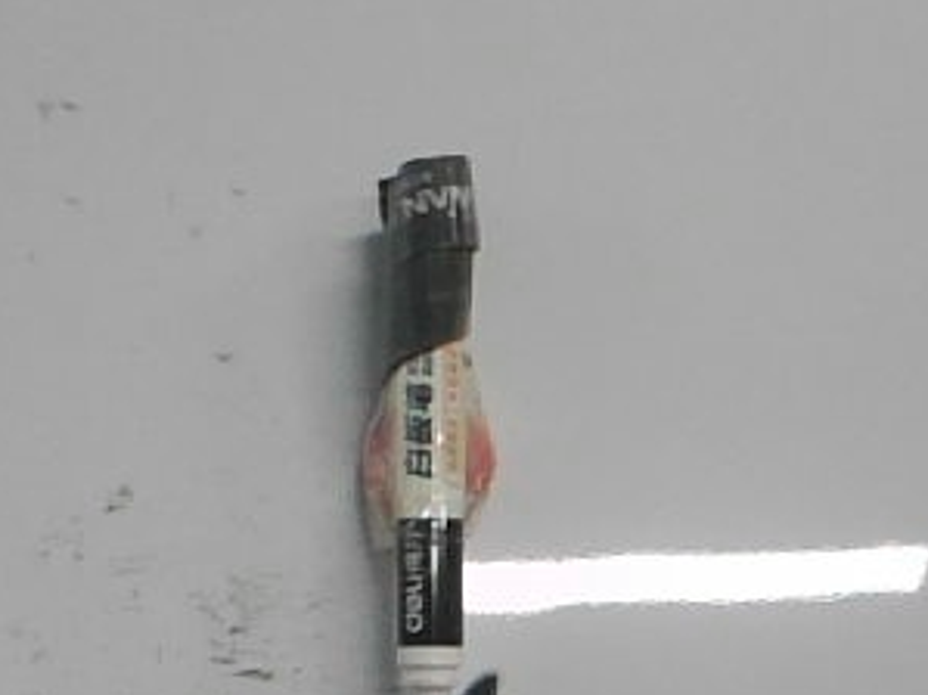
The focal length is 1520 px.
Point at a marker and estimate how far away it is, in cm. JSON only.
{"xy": [426, 451], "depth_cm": 32.7}
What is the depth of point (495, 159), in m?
0.359
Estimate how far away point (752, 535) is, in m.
0.354
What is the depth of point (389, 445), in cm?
33.2
